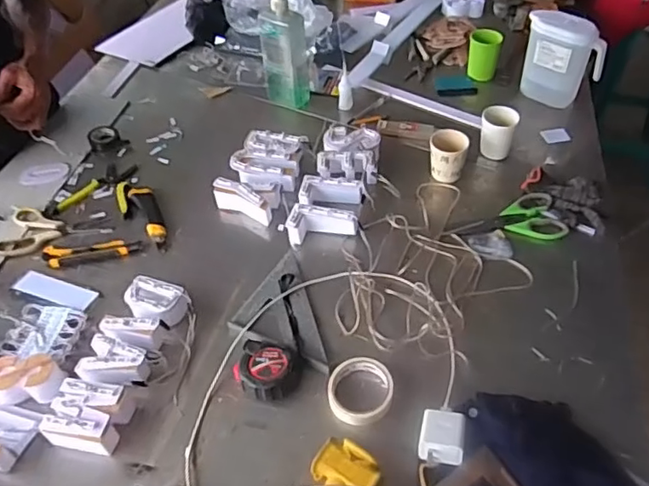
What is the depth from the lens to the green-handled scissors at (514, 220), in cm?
101.7
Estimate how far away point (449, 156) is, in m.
1.06
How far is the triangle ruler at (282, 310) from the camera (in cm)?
87.8
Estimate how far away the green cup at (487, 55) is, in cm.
136.6
